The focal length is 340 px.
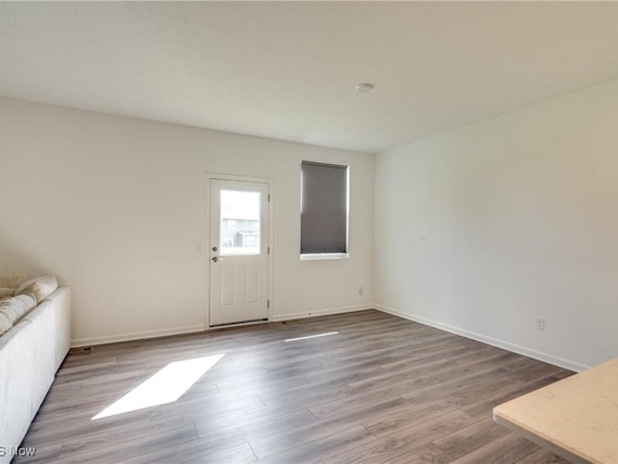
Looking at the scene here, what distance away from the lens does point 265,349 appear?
3.86m

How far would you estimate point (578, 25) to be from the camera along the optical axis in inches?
85.2

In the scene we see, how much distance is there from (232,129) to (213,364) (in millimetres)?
2965

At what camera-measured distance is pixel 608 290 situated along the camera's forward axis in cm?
292

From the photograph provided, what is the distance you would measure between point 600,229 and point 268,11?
3355 mm

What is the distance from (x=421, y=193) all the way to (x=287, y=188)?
6.66 feet

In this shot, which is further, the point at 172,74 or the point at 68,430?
the point at 172,74

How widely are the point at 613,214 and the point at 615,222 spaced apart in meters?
0.07

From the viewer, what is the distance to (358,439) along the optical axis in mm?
2170

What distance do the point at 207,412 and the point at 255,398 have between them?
1.25 ft

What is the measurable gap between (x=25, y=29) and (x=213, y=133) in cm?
232

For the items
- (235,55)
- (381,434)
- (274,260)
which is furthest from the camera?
(274,260)

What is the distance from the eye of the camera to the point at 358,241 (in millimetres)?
5777

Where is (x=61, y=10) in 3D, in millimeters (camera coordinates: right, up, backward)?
(-1571, 1410, -2201)

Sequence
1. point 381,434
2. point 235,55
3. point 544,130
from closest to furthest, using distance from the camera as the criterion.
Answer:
point 381,434 → point 235,55 → point 544,130

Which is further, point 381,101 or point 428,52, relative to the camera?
point 381,101

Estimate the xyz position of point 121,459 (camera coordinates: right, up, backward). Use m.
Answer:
(-1.10, -1.34, -2.03)

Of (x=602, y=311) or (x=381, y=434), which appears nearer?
(x=381, y=434)

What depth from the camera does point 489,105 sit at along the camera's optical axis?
141 inches

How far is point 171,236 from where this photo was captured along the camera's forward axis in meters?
4.40

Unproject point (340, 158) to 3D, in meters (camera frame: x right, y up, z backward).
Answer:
(0.53, 1.23, -5.58)

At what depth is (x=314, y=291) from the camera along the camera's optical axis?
5372 millimetres

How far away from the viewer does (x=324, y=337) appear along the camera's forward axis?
4265mm
